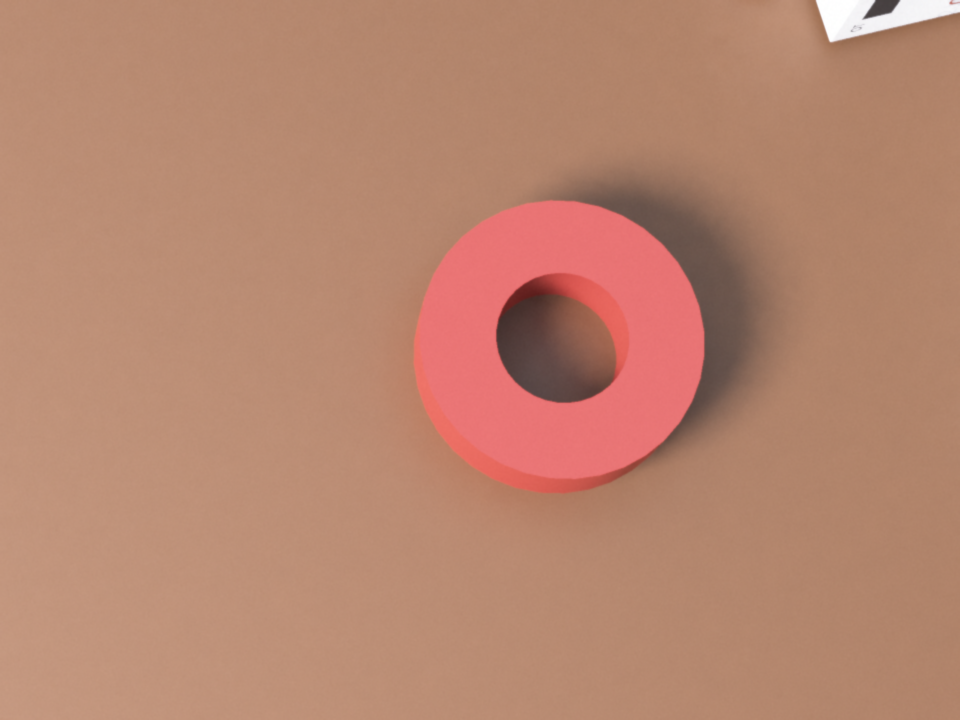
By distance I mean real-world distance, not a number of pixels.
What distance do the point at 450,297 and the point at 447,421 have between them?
0.097ft

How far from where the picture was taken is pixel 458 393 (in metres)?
0.496

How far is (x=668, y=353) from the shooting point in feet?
1.650

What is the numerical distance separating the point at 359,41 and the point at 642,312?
0.103 metres

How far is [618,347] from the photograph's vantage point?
518mm

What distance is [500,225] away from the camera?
1.662 ft

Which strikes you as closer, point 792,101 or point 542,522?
point 542,522

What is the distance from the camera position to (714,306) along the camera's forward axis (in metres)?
0.527

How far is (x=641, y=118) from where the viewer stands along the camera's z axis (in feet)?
1.763

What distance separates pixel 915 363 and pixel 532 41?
12.7cm

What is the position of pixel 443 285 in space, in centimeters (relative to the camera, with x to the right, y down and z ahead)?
(-0.9, -1.8, 50.2)

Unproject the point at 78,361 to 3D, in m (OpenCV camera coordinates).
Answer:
(-0.097, 0.000, 0.508)

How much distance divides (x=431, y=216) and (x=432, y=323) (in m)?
0.038

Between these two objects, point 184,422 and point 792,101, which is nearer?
point 184,422

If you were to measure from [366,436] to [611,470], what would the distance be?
6.1 centimetres

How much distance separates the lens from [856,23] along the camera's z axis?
535 mm

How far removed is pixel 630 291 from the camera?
506 millimetres

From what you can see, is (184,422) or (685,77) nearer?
(184,422)

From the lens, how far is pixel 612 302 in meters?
0.508

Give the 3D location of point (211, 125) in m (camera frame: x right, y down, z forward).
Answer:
(-0.067, -0.058, 0.525)

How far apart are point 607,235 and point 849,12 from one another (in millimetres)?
85
